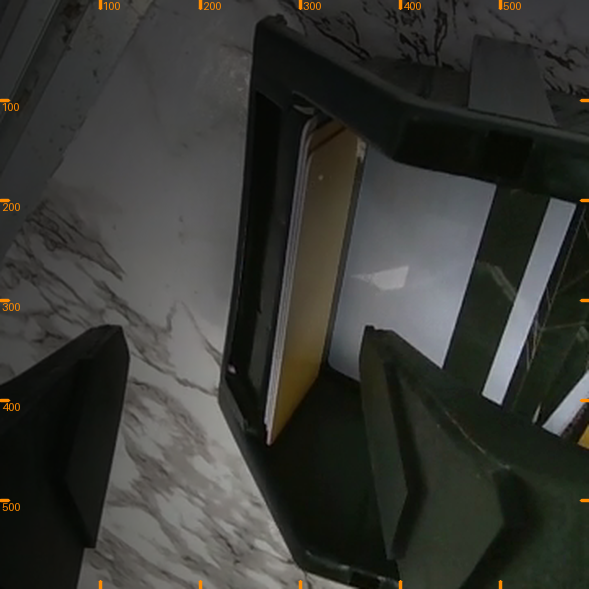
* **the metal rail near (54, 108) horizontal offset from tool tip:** left 7.3 cm
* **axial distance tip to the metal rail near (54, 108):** 11.2 cm
